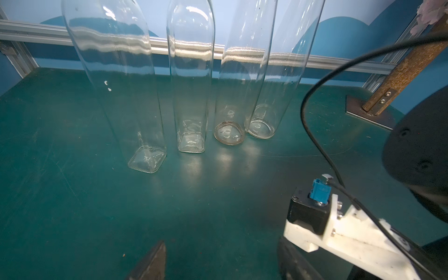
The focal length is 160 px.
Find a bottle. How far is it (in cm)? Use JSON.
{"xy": [190, 19], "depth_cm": 15.9}
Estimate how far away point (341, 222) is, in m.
0.137
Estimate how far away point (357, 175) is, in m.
0.319
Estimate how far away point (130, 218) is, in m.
0.206
